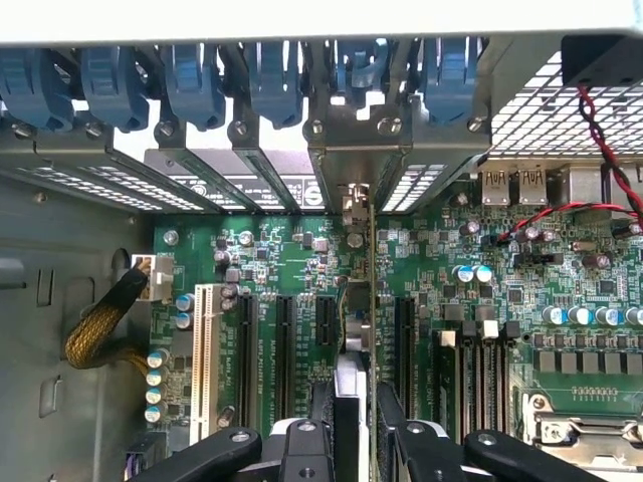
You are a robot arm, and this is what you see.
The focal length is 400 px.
### Quick one: depth of the motherboard near 272,251, in centimeters?
It's about 21.4 cm away.

### If I drew a straight line from the gpu near 361,300 to point 334,38, how long would it be, in centimeters?
Estimated: 14.8 cm.

### Next: point 136,121 or the gpu near 361,300, which is closer to the camera?
It's point 136,121.

### Of point 302,31 and point 66,307, which is a longer way from the camera?
Point 66,307 is farther.

### Kindly provide the distance between the motherboard near 272,251 and point 66,307. (Unit: centimeters)
Estimated: 9.7 cm.

### Please report the distance between the lens and point 334,38. (Unit: centimeters)
Around 6.4 cm.

### Determine whether point 564,388 is positioned farther from the camera than point 507,125. Write 1 for yes and 0 for no.
1

